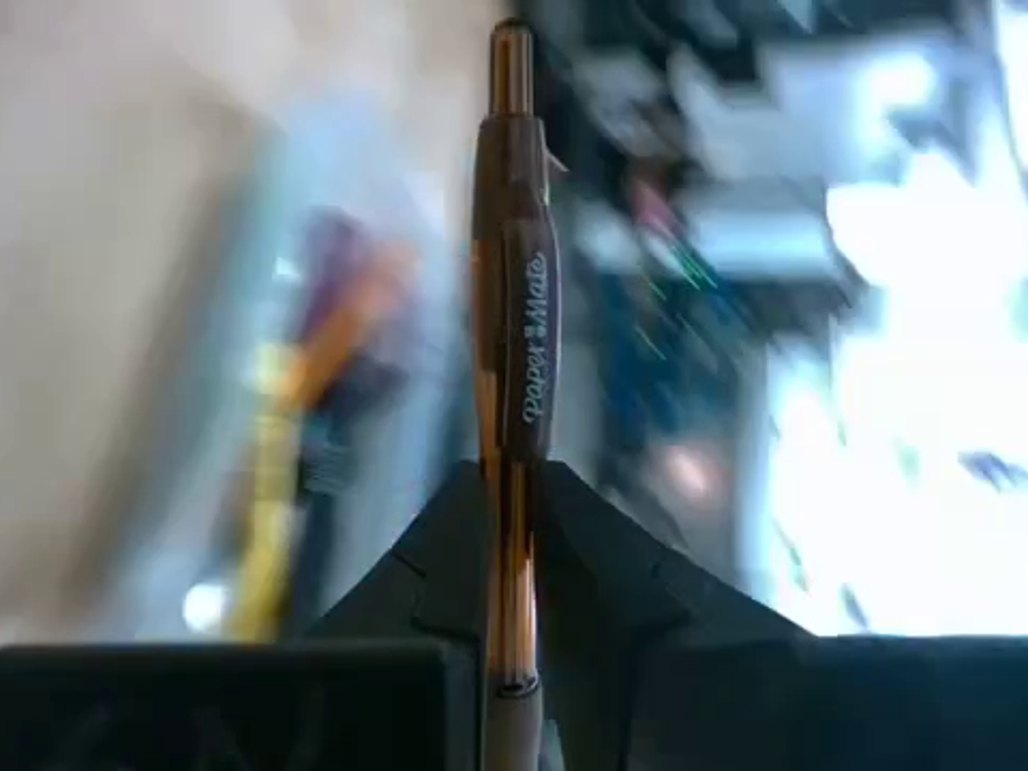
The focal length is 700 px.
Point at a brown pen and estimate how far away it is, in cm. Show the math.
Location: (510, 322)
Edges: (476, 396), (553, 396)
Size in pixels = 553 − 476 = 77 px
Actual size ≈ 1.1 cm
Depth = focal length × actual size ÷ size in pixels = 700 × 1.1 ÷ 77 = 10.0 cm
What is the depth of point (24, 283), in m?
0.155
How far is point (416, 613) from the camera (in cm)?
6.3
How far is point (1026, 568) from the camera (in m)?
2.826
